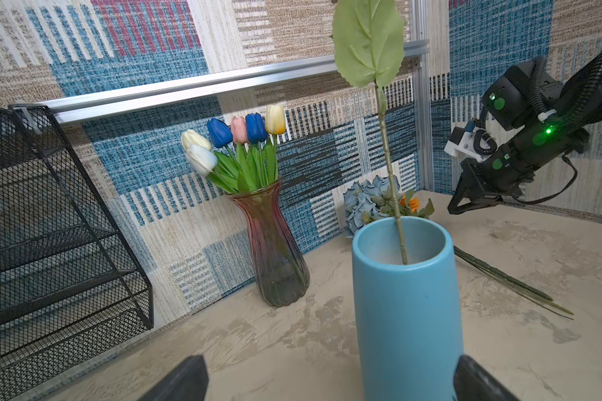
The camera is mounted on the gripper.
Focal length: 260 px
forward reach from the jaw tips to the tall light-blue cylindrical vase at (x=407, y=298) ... 7cm
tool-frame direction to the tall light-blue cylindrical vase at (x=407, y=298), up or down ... down
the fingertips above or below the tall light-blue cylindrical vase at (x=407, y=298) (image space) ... below
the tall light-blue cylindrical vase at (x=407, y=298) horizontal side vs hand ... right
